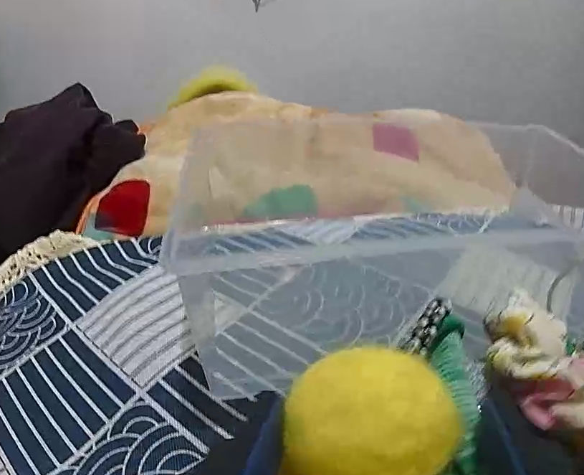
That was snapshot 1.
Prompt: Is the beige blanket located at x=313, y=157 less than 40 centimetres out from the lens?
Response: yes

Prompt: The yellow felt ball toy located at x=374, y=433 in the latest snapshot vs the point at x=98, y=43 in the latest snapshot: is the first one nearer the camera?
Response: yes

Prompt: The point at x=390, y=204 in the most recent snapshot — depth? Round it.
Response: about 32 centimetres

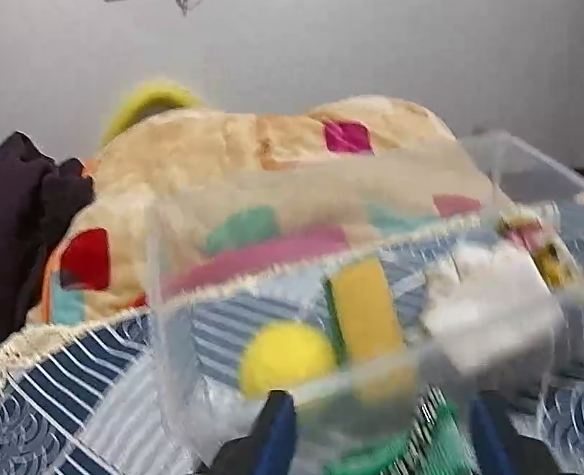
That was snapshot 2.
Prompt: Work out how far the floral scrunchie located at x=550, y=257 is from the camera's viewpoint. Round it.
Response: about 19 centimetres

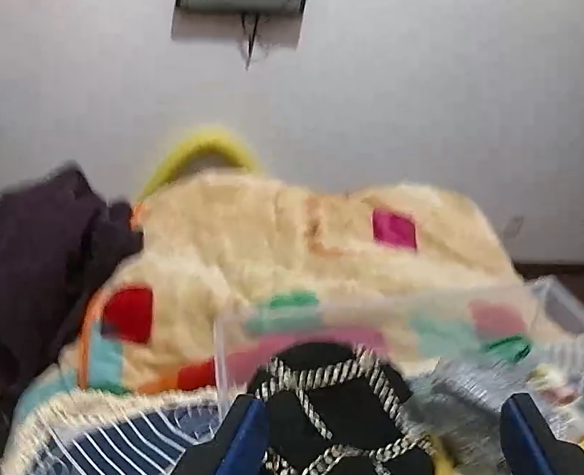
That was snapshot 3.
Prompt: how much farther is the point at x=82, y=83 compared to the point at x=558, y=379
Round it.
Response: about 108 centimetres

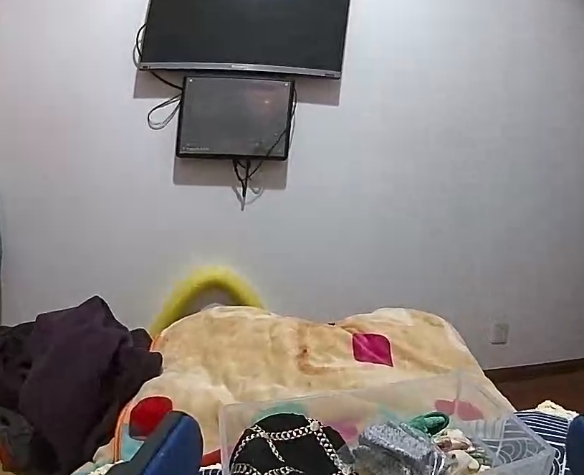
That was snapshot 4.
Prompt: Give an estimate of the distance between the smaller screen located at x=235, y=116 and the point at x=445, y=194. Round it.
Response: about 89 centimetres

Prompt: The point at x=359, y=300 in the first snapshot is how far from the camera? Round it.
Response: about 16 centimetres

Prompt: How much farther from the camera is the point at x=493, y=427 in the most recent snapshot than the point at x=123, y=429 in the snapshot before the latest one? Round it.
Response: 8 centimetres

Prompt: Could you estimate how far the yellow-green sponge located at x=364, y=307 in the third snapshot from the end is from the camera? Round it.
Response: about 20 centimetres

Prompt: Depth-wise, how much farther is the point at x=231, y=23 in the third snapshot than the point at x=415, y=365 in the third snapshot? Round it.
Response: about 99 centimetres

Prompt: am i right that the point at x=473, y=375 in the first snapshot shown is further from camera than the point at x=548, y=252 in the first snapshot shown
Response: no

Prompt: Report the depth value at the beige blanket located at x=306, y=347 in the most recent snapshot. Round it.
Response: about 86 centimetres

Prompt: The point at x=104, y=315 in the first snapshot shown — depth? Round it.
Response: about 23 centimetres

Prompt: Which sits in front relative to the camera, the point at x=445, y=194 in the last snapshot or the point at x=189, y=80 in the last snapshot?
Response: the point at x=189, y=80 in the last snapshot

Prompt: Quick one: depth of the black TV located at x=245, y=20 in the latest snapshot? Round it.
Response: about 145 centimetres

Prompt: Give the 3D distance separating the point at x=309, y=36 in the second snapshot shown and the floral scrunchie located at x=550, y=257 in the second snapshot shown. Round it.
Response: about 142 centimetres

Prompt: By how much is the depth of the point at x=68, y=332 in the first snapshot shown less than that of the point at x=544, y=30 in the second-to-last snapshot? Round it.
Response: 118 centimetres

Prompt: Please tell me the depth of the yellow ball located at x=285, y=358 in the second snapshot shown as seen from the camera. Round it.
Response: about 19 centimetres

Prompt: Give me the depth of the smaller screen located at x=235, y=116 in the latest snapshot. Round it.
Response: about 149 centimetres

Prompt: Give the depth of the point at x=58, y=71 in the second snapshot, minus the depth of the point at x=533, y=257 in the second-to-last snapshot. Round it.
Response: -65 centimetres

